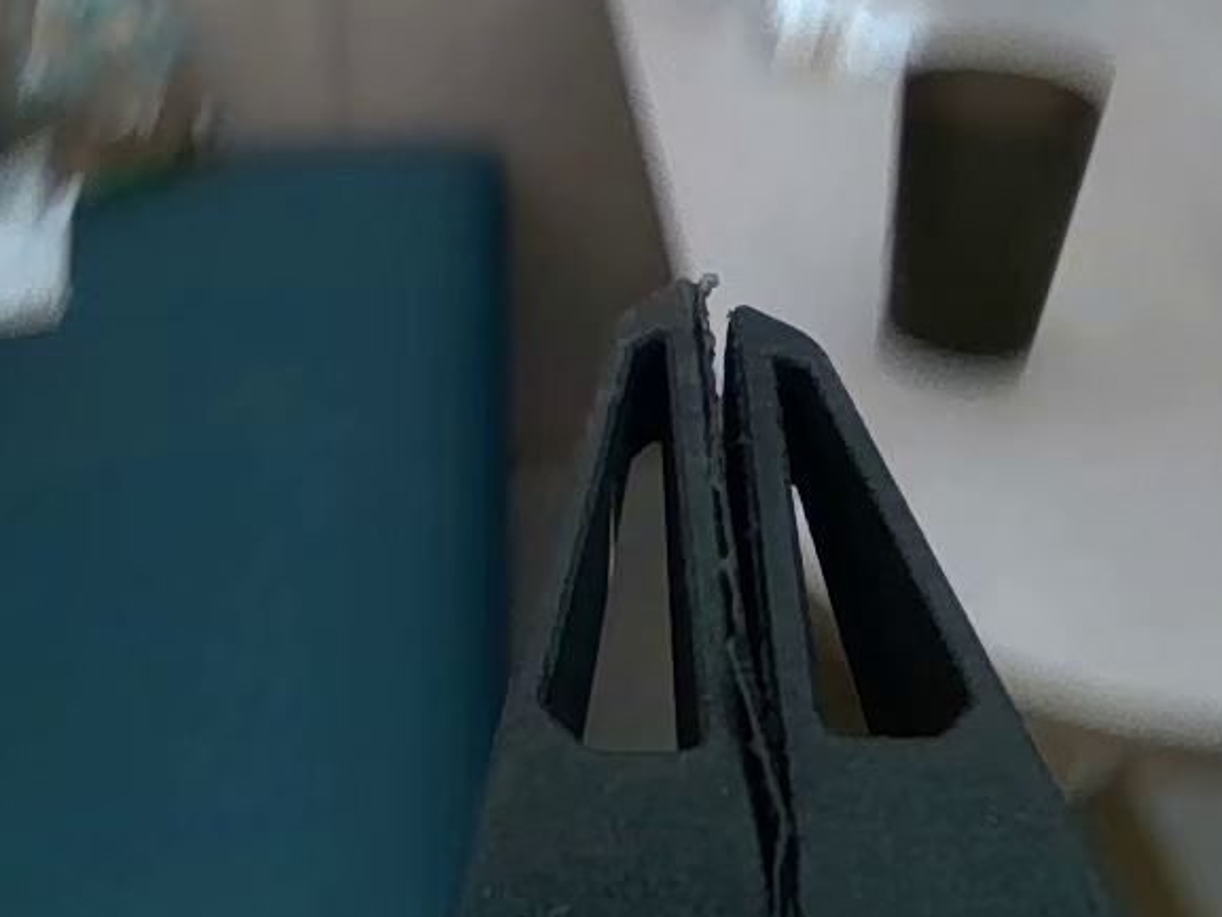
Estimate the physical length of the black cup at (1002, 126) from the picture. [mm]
Around 108 millimetres long.
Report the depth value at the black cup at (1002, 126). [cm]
48.9 centimetres or so.
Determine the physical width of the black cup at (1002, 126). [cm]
Probably around 6.4 centimetres.
